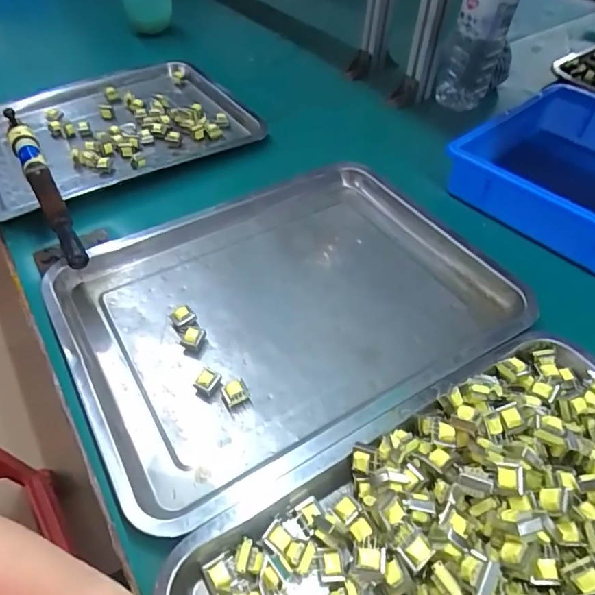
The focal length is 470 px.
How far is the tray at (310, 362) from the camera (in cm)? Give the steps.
Endpoints: (102, 461), (530, 290)
Actual span ≈ 44.4 cm
Apparent span = √((530 - 102)² + (461 - 290)²) = 461 px
Depth = focal length × actual span / apparent span = 470 × 44.4 / 461 = 45.3 cm
